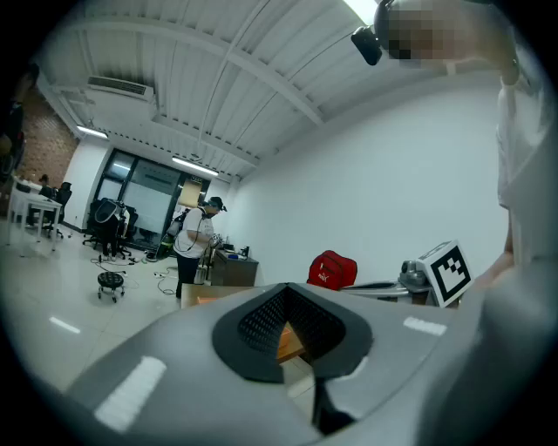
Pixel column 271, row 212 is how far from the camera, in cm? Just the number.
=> 192.9
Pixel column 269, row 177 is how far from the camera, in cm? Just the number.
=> 228.7
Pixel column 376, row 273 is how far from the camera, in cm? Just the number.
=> 74.8
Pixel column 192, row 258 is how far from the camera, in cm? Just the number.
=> 133.5
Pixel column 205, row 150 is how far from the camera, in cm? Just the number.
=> 277.3
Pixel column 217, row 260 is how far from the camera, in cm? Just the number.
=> 198.1
